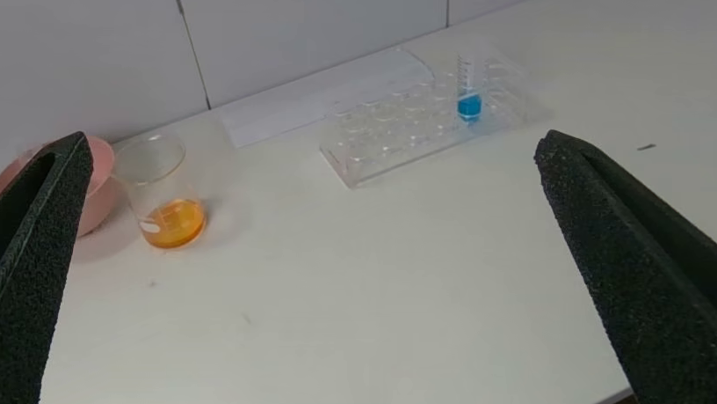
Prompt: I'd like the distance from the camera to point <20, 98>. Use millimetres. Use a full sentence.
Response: Looking through the camera, point <20, 98> is about 664 millimetres away.

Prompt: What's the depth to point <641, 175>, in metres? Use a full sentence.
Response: Point <641, 175> lies at roughly 0.646 metres from the camera.

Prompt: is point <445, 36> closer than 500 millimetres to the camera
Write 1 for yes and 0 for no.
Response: 0

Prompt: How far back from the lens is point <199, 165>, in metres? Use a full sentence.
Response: Point <199, 165> appears at a camera distance of 0.700 metres.

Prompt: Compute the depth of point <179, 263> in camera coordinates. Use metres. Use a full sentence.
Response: Looking through the camera, point <179, 263> is about 0.594 metres away.

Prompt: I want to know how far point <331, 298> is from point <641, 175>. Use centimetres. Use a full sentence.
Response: Point <331, 298> and point <641, 175> sit about 35.6 centimetres from each other.

